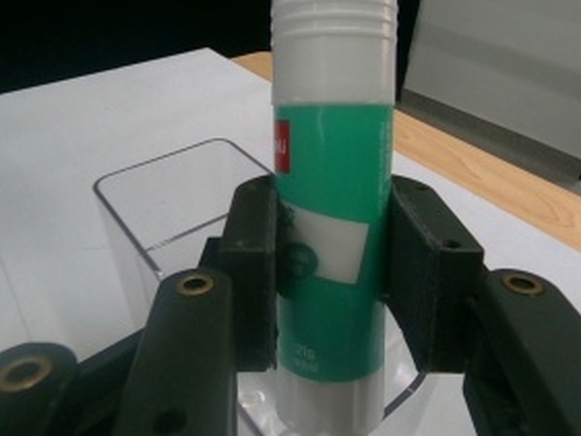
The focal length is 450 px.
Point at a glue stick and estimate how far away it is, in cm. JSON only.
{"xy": [335, 7], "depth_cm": 8.3}
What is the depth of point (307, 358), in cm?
9.5
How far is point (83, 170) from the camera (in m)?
0.355
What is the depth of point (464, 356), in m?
0.076
